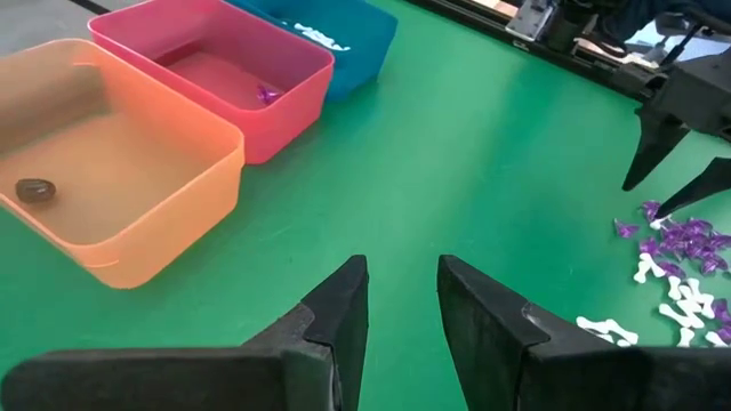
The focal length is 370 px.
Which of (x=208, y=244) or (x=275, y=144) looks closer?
(x=208, y=244)

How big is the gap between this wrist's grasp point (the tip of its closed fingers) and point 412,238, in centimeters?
23.0

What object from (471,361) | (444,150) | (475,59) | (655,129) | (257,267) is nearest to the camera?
(471,361)

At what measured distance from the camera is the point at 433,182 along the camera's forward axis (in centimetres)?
39.1

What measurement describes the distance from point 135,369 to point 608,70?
0.772 metres

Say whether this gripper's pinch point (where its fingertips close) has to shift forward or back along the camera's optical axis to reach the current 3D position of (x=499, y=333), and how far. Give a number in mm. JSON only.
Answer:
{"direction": "back", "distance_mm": 43}

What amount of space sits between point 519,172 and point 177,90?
14.19 inches

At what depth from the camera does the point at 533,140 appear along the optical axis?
0.478 meters

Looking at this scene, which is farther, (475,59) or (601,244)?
(475,59)

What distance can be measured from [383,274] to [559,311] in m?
0.155

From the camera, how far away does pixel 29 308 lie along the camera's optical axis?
9.40 inches

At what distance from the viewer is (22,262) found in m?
0.256

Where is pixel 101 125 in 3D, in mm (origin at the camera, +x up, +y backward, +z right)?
(79, -343, -250)

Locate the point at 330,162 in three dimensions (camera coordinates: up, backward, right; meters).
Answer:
(0.047, -0.379, -0.039)

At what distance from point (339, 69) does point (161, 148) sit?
197 mm

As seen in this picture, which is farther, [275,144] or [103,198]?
[275,144]

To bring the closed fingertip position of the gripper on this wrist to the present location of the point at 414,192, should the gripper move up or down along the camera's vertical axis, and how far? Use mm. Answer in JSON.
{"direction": "up", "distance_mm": 36}

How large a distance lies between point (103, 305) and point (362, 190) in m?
0.225

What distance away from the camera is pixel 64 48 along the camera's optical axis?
299mm

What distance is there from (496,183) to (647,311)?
0.598 ft

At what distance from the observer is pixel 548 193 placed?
16.33 inches

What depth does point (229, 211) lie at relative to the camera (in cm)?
31.2

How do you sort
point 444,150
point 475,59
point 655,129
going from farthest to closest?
point 475,59, point 444,150, point 655,129

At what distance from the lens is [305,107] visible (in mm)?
360

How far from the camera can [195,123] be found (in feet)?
0.967

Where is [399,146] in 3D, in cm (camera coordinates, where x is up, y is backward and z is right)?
(7.0, -41.6, 3.5)

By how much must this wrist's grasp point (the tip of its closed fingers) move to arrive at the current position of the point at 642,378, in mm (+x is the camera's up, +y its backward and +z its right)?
(2, 73, 17)
